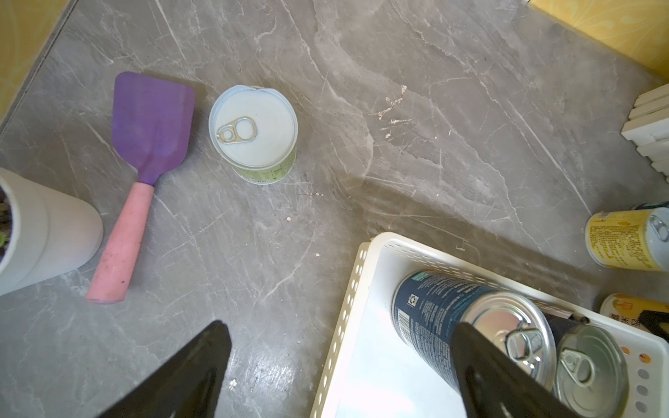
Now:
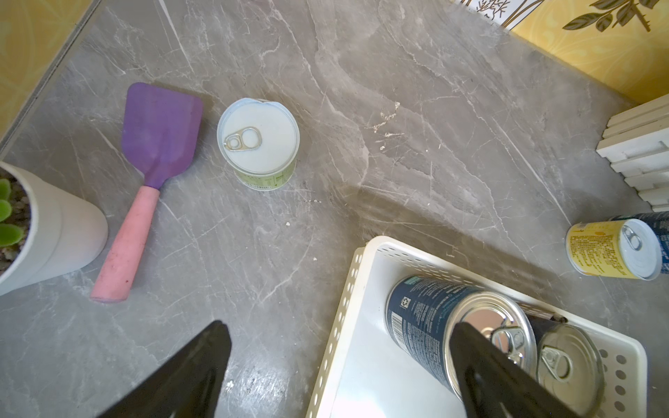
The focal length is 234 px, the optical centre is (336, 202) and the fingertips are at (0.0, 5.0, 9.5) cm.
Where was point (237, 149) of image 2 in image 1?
[231, 141]
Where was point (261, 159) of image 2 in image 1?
[257, 151]
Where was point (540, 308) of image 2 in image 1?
[558, 306]
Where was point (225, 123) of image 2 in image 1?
[218, 114]
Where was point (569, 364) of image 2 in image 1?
[590, 367]
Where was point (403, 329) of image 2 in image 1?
[411, 328]
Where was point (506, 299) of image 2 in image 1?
[523, 299]
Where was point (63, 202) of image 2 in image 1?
[50, 202]
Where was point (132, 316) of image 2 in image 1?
[132, 316]
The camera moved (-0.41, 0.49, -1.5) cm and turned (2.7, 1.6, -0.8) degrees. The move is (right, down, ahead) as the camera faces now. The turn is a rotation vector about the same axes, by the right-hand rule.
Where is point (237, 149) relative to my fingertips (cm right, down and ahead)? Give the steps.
In image 1: (231, 141)
Lens distortion: small
With the camera's turn undone = (231, 141) rotated by (-2.7, -1.6, 0.8) degrees = (225, 150)
Parallax in x = 225 - 237 = -12 px
Pixels from centre = 225 - 336 = -111 px
Depth = (focal length * move right - pixels from centre * move ahead) / parallax = (234 * (-0.41) - (-111) * (-1.5)) / (-12) = (-95.94 - 166.5) / (-12) = -262.44 / (-12) = 21.9 cm
Right of the camera ~ -9.2 cm
Down from the camera ~ -4.7 cm
Offset = (right, down, depth) - fingertips = (-9.2, -4.7, 21.9) - (0.0, 5.0, 9.5) = (-9.2, -9.7, 12.4) cm
Between the fingers? no
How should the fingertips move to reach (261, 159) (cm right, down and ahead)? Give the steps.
In image 1: (257, 151)
Lens distortion: small
With the camera's turn undone = (257, 151) rotated by (-2.7, -1.6, 0.8) degrees = (251, 161)
Parallax in x = 251 - 261 = -10 px
Pixels from centre = 251 - 336 = -85 px
Depth = (focal length * move right - pixels from centre * move ahead) / parallax = (234 * (-0.41) - (-85) * (-1.5)) / (-10) = (-95.94 - 127.5) / (-10) = -223.44 / (-10) = 22.3 cm
Right of the camera ~ -7.2 cm
Down from the camera ~ -3.9 cm
Offset = (right, down, depth) - fingertips = (-7.2, -3.9, 22.3) - (0.0, 5.0, 9.5) = (-7.2, -8.9, 12.8) cm
Between the fingers? no
